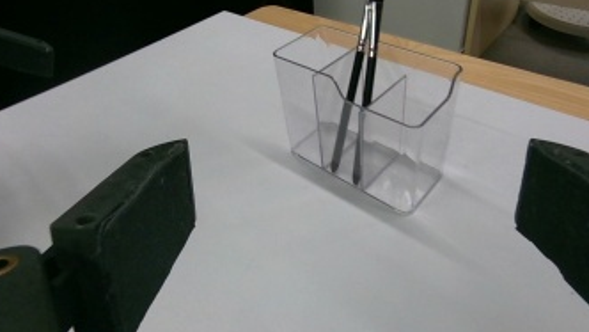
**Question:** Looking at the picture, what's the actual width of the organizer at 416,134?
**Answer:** ~13.9 centimetres

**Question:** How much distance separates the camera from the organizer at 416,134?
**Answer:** ~24.0 centimetres

